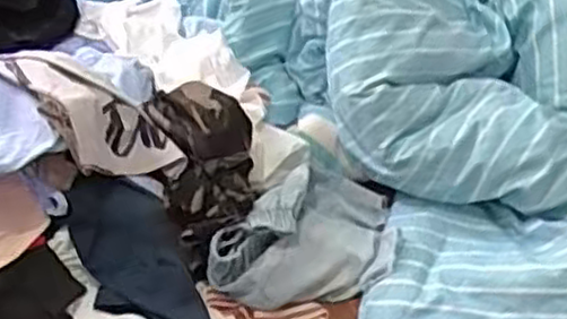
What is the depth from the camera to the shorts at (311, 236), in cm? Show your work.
Edge pixels: (211, 240), (394, 239)
Physical size parallel to the image plane ≈ 25.2 cm
Size in the image = √((394 - 211)² + (240 - 239)²) = 183 px
Focal length ≈ 790 px
Depth = focal length · physical size / size in the image = 790 · 25.2 / 183 = 108.8 cm
